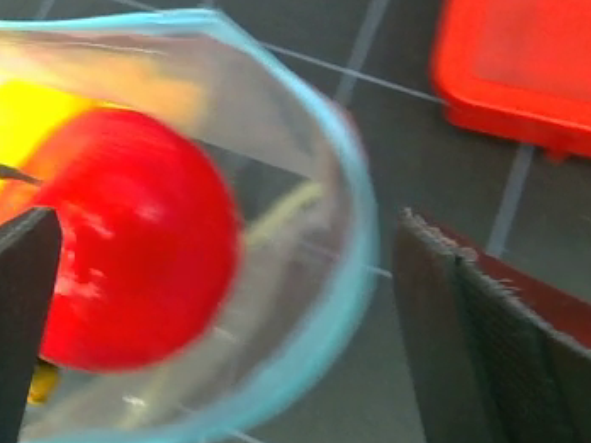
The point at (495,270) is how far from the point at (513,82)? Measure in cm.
31.1 cm
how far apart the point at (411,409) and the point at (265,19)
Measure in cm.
24.4 cm
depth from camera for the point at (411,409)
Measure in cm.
36.4 cm
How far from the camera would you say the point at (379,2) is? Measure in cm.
41.2 cm
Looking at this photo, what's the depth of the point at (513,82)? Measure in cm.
39.5 cm
